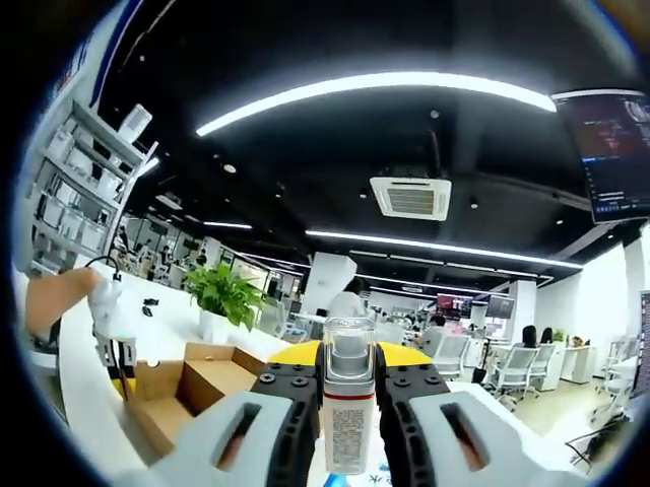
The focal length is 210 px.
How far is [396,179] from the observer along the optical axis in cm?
224.0

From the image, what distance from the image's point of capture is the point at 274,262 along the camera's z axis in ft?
16.021

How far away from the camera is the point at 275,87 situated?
63.05 inches

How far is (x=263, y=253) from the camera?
4863 millimetres

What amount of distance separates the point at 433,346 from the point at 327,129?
2823 mm

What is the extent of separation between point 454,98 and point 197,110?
290.7 cm

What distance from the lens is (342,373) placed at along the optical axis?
9.3 centimetres

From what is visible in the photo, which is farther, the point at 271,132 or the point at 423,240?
the point at 423,240

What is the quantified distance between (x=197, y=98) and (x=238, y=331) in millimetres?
2614

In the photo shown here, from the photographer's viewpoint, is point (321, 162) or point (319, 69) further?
point (321, 162)

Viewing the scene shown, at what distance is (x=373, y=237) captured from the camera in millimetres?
4088

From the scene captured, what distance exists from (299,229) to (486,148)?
394.0 centimetres

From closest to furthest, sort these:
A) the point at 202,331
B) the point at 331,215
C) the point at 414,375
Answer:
the point at 414,375
the point at 202,331
the point at 331,215

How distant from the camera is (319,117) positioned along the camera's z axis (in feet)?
6.386

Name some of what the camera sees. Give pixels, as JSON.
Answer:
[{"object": "clear-capped bottle", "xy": [347, 406]}]

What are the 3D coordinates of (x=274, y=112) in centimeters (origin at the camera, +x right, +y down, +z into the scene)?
(-74.0, -148.8, 192.2)

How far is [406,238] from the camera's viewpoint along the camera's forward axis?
13.069ft

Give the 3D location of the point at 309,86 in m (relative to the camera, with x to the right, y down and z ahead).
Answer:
(-0.267, -1.309, 1.363)
